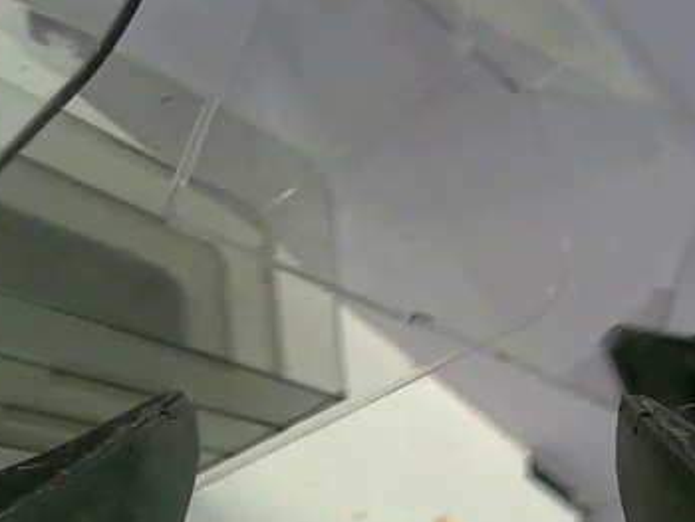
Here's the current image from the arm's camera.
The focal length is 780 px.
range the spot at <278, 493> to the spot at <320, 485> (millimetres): 50
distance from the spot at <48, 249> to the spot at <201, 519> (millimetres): 265
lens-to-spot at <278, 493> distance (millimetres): 610
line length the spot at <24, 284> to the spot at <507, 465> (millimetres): 677
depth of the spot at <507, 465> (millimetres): 890
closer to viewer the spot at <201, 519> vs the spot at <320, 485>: spot at <201, 519>
